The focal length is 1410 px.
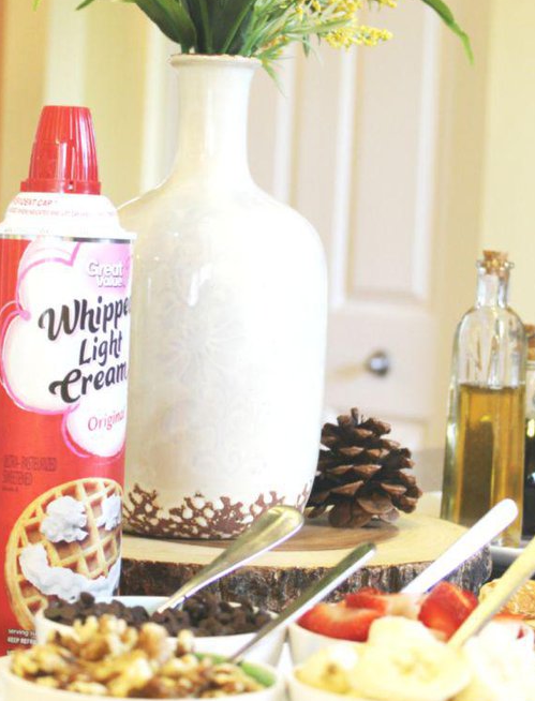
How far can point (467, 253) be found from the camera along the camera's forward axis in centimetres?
315

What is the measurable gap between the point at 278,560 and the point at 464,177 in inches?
92.0

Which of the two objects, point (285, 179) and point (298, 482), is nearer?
point (298, 482)

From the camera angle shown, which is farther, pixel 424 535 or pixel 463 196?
pixel 463 196

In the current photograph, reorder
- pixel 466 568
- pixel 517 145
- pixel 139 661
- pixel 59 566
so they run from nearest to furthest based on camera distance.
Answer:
pixel 139 661 → pixel 59 566 → pixel 466 568 → pixel 517 145

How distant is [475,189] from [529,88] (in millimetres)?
257

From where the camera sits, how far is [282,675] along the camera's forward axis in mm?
621

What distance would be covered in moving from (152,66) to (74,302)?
117 inches

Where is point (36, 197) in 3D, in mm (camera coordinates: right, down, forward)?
(-131, -87, 805)

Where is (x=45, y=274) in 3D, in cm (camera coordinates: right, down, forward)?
(-12, -4, 79)

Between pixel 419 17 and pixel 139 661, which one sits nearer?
pixel 139 661

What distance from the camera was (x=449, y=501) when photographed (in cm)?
122

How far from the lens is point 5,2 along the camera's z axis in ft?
12.3

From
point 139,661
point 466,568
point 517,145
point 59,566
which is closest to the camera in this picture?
point 139,661

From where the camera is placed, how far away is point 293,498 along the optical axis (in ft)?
3.30

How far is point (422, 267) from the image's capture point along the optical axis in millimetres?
3228

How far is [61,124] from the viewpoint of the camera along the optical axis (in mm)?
844

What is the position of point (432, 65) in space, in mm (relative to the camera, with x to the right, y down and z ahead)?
(377, -650, 3201)

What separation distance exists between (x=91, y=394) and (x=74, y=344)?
1.2 inches

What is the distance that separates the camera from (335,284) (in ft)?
11.0

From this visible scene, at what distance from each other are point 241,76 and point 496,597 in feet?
1.62

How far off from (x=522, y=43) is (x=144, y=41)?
1.12 metres

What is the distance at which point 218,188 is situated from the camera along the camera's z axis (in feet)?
3.31
